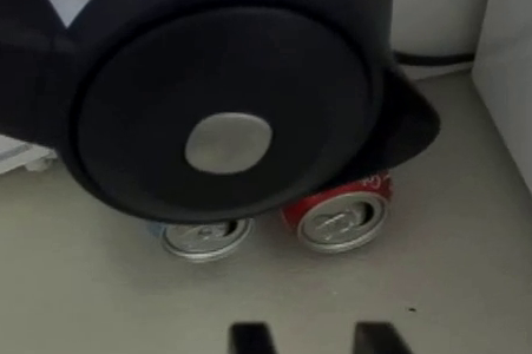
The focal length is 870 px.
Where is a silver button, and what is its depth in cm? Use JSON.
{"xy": [229, 144], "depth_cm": 26.0}
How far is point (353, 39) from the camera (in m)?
0.25
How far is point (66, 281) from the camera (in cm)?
53.3
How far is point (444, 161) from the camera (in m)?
0.53
